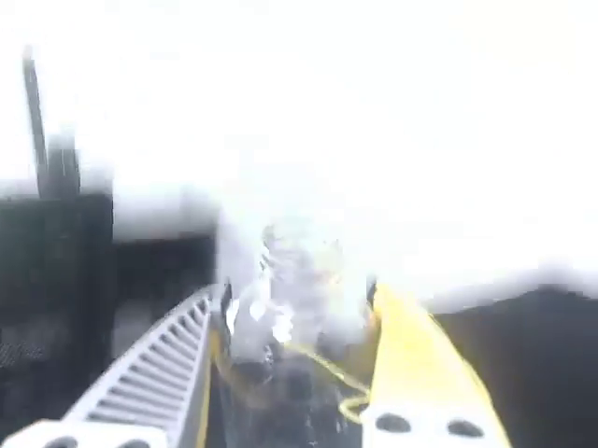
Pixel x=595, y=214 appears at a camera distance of 22 inches.
